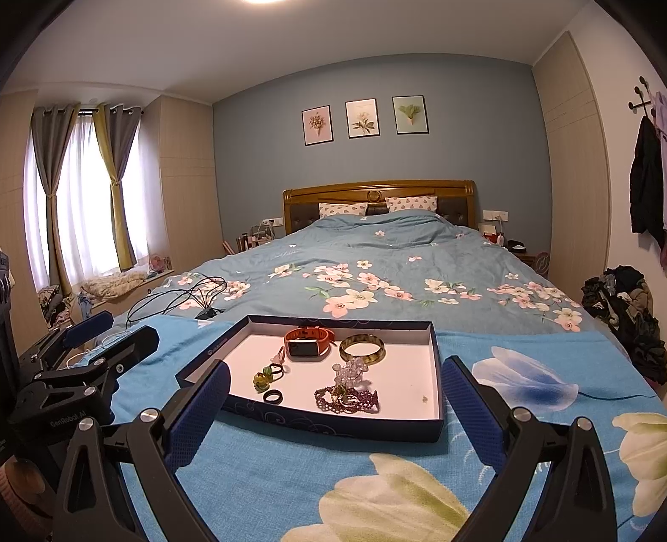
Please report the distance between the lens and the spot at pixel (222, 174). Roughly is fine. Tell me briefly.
The camera is 108 inches from the spot at pixel (222, 174).
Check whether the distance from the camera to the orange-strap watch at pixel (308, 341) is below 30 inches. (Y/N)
Y
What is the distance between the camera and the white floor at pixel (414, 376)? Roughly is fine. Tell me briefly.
11 inches, roughly.
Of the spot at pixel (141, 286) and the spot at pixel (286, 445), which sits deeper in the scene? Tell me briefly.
The spot at pixel (141, 286) sits farther back.
